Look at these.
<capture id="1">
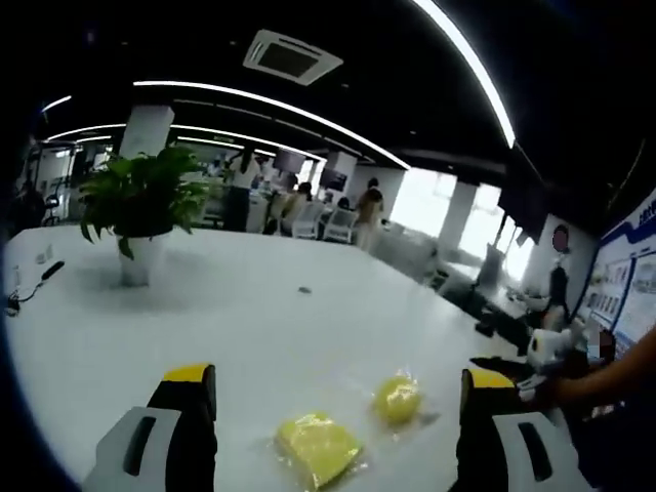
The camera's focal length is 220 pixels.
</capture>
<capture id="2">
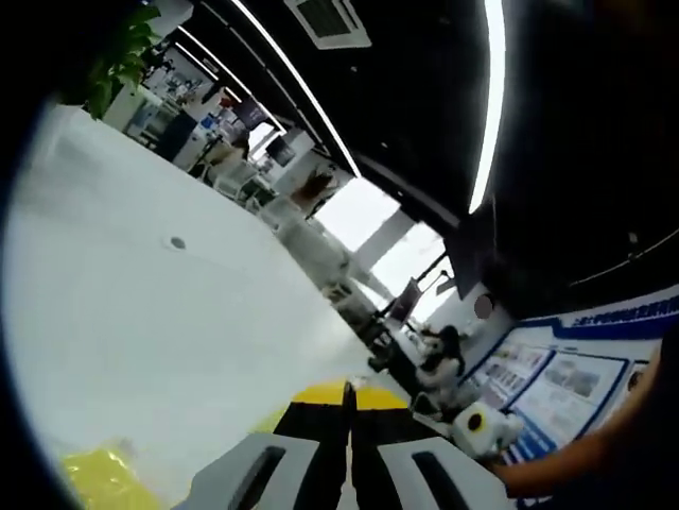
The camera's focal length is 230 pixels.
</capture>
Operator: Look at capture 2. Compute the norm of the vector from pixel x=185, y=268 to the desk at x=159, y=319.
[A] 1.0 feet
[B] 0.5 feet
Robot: [B]
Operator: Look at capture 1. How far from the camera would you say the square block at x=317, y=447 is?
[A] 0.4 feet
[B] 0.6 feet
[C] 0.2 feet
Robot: [B]
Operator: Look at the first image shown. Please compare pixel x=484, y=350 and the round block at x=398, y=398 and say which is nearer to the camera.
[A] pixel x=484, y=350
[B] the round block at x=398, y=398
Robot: [B]
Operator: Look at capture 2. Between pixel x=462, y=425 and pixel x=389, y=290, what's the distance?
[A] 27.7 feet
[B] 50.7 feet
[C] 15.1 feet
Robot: [C]
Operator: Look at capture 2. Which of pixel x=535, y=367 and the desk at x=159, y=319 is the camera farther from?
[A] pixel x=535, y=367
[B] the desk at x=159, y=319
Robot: [A]
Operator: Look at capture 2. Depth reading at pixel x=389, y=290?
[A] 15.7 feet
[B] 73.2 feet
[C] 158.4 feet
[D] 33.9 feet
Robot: [A]
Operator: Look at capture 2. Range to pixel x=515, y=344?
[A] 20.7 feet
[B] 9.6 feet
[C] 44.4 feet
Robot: [B]
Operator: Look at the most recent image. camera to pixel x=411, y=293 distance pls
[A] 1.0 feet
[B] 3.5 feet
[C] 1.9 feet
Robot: [B]
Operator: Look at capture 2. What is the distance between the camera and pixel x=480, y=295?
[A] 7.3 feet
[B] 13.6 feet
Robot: [B]
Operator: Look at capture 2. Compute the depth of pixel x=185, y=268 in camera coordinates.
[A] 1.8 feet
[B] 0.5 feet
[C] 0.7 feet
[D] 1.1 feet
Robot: [D]
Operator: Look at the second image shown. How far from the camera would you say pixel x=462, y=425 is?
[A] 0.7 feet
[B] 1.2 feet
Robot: [A]
